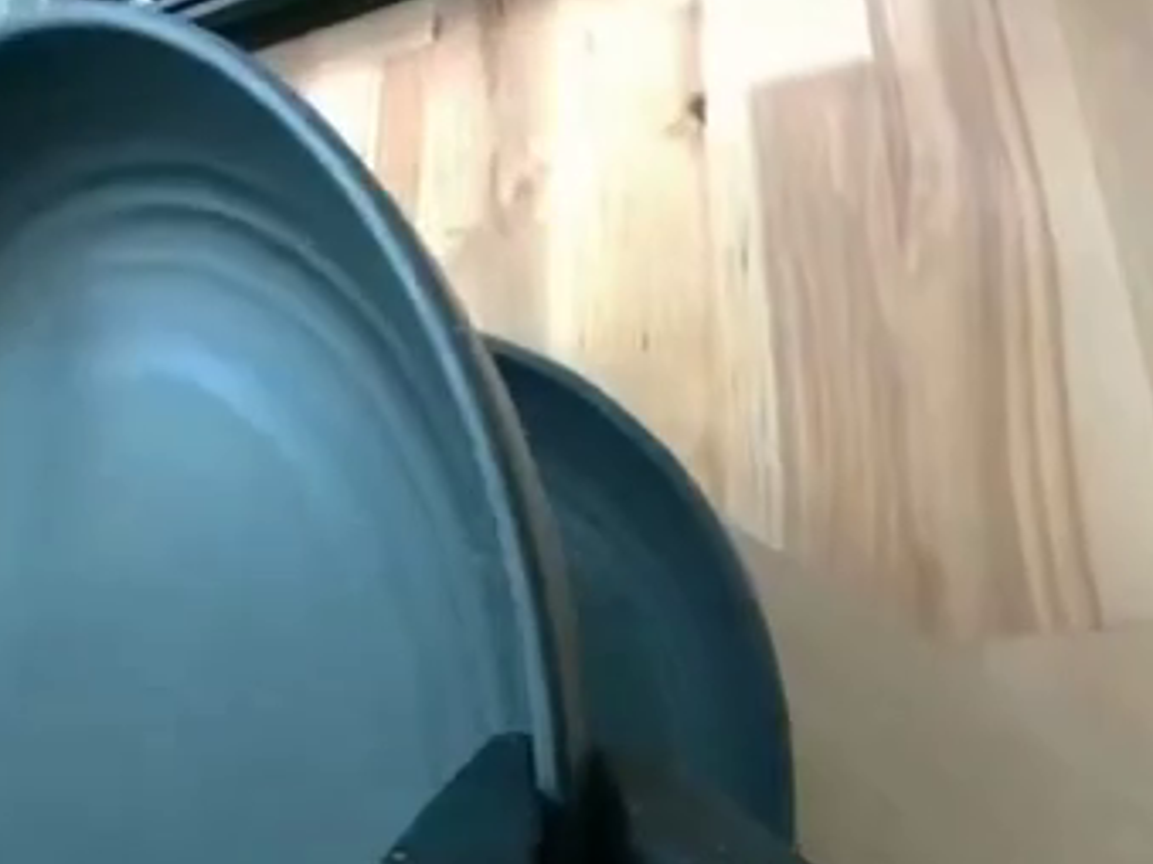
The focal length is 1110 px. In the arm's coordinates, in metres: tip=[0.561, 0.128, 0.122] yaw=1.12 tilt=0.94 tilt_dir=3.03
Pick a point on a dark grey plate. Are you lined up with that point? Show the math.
Dark grey plate: pixel (141, 590)
Going straight down, the gripper lands at: (579, 785)
Error right in the image ≈ -0.051 m
Error up in the image ≈ 0.029 m
Image right, in the arm's axes = (cos(yaw), sin(yaw)) = (cos(1.12), sin(1.12)) = (0.436, 0.900)
Image up, in the arm's axes = (-sin(yaw), cos(yaw)) = (-0.900, 0.436)
Move = error right · image right + error up · image up = -0.051 · (0.436, 0.900) + 0.029 · (-0.900, 0.436) = (-0.048, -0.033) m
Goal = tip + move = (0.561, 0.128) + (-0.048, -0.033) = (0.513, 0.095) m
Distance to move = √((-0.048)² + (-0.033)²) = 0.058 m
Lined up (within 0.02 m)? 0.058 ≥ 0.02, so no
